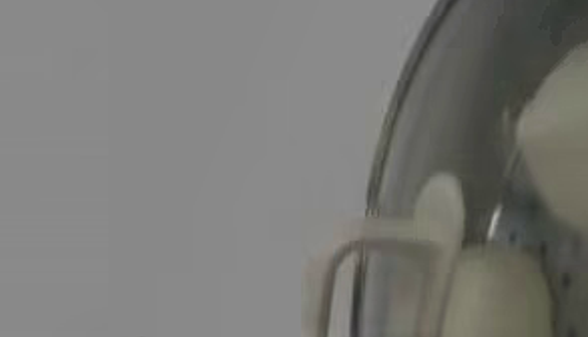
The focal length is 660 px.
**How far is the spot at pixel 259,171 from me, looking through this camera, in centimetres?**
55.2

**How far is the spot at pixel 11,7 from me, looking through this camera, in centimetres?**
49.7

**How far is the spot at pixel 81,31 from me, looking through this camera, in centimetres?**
50.9

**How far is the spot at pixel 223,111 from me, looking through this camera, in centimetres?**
54.0

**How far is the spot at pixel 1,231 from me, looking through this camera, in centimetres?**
51.3

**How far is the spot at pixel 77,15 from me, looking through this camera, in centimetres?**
50.7

